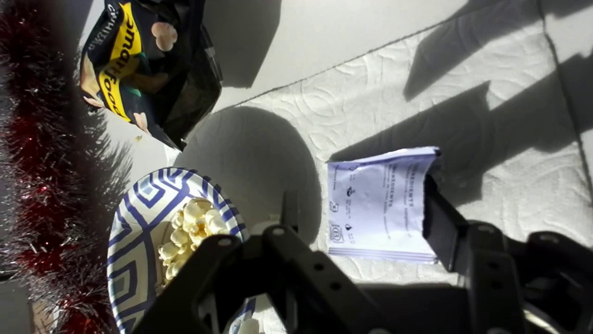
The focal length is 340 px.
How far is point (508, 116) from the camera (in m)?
0.181
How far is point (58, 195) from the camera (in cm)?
36.3
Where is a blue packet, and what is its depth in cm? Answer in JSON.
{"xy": [379, 209], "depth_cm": 17.5}
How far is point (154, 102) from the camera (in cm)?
24.0
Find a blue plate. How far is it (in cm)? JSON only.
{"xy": [134, 232], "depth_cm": 28.8}
